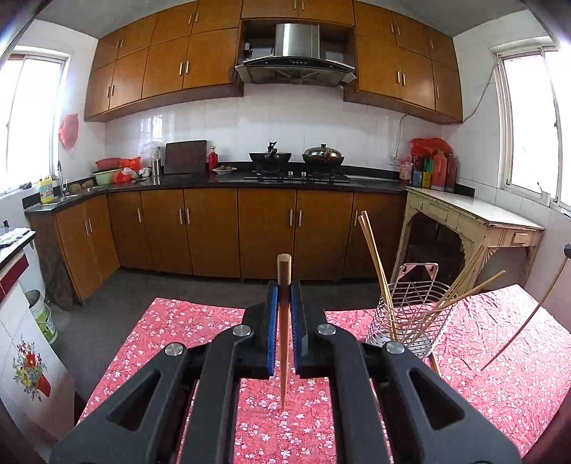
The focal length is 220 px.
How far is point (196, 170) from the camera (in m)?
1.794
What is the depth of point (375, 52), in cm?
120.1
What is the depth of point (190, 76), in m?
1.259
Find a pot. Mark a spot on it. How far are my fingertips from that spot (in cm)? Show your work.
Where the fingertips would meet: pixel (284, 289), depth ≈ 13.1 cm
Pot: pixel (322, 155), depth ≈ 151.3 cm
Forward = object depth − fingertip depth = 151.3 − 13.1 = 138.2 cm
Right of the fingertips ≈ 26.8 cm
Down from the fingertips ≈ -58.8 cm
Distance = √(forward² + right² + down²) = √(138.2² + 26.8² + (-58.8)²) = 152.6 cm
